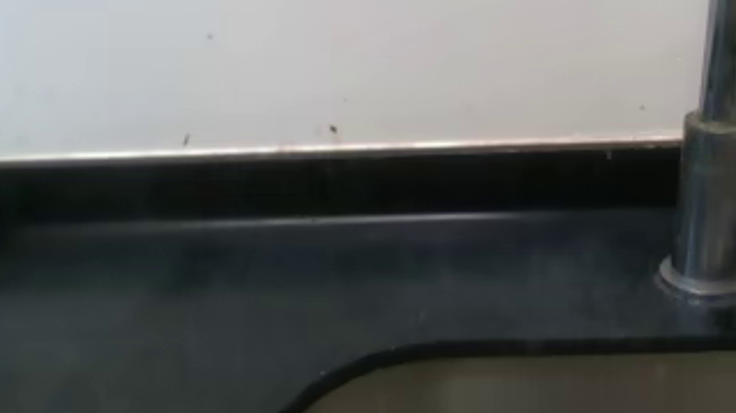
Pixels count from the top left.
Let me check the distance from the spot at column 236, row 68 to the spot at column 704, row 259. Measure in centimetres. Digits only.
27.1
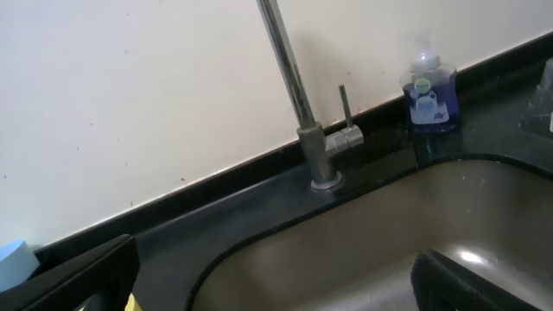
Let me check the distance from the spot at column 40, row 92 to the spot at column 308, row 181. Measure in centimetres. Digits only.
38.1
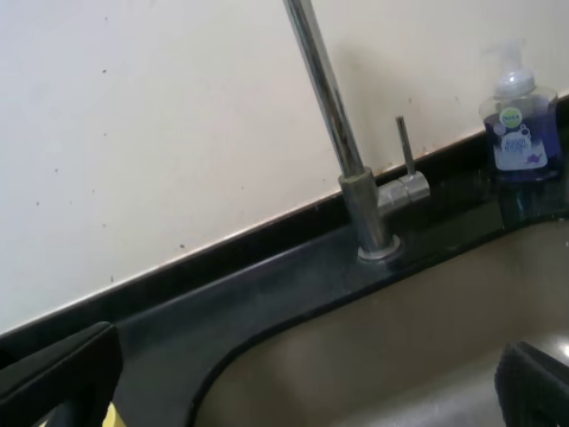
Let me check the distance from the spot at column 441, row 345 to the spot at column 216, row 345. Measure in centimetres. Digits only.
20.7
